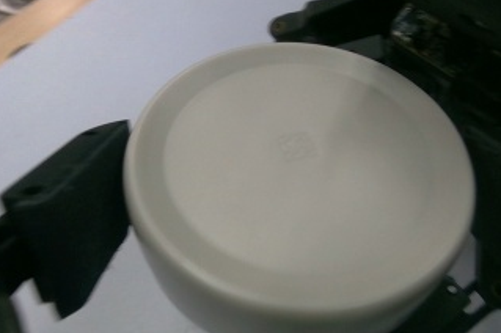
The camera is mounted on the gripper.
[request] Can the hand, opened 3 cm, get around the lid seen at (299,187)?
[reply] Nope
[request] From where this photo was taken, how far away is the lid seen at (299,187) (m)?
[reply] It's about 0.074 m away.
